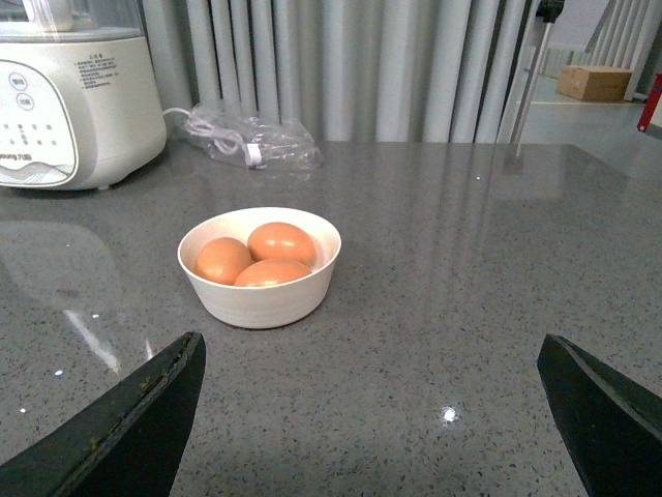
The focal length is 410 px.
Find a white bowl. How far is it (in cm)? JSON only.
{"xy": [256, 308], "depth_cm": 27.0}
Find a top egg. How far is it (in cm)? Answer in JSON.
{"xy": [274, 240], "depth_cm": 32.8}
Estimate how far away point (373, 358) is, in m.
0.270
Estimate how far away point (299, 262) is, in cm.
29.8
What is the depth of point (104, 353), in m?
0.272
